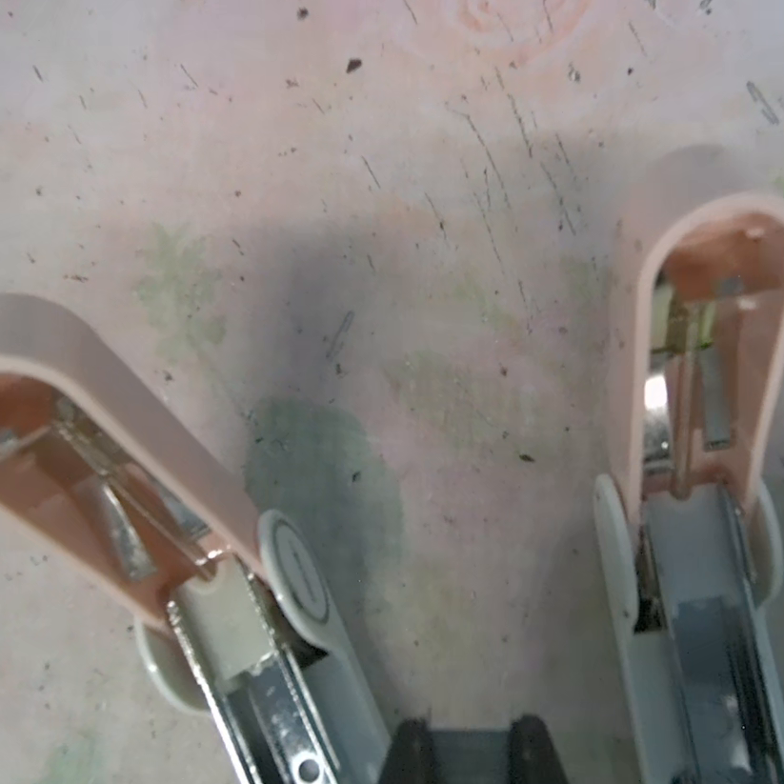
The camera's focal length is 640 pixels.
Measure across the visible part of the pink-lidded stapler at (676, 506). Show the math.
True span ≈ 3.0 cm
Endpoints: (594, 505), (773, 508)
Span in pixels = sqrt((773 - 594)^2 + (508 - 505)^2) = 179 px
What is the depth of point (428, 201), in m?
0.156
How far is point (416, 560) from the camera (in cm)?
13.7
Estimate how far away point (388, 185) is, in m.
0.158
